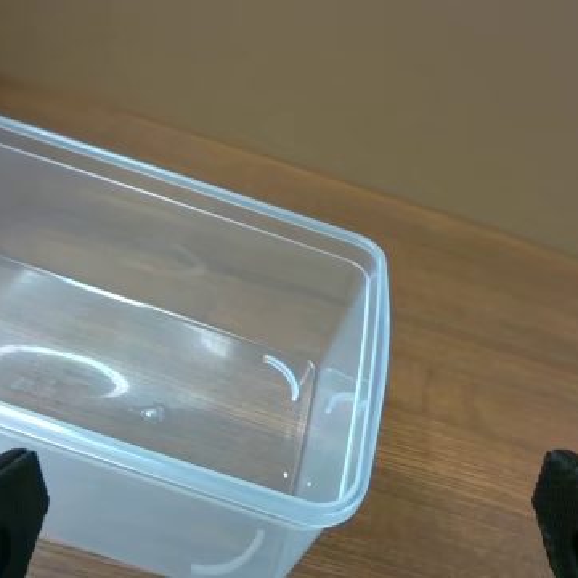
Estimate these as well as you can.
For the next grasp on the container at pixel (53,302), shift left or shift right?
I'd say left.

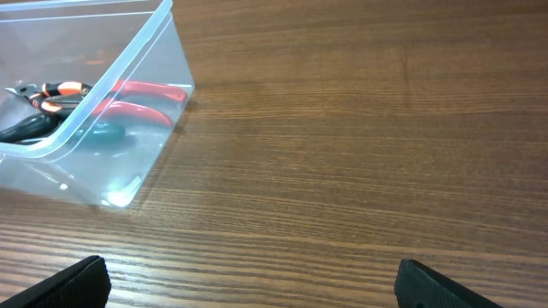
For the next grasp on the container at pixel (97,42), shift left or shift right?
I'd say left.

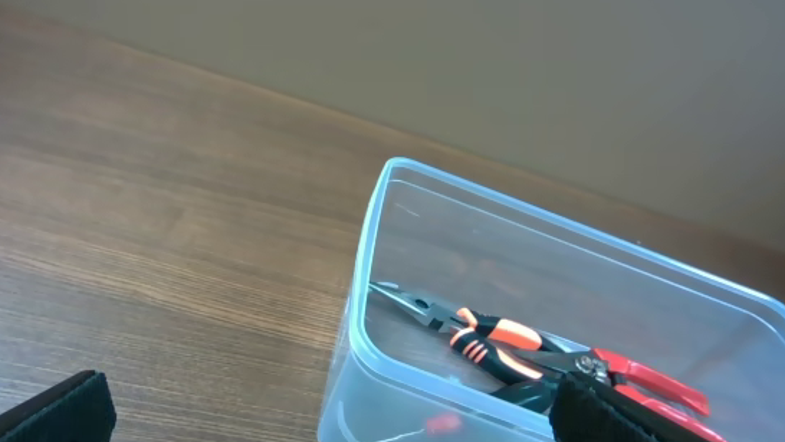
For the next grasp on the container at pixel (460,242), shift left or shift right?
I'd say right.

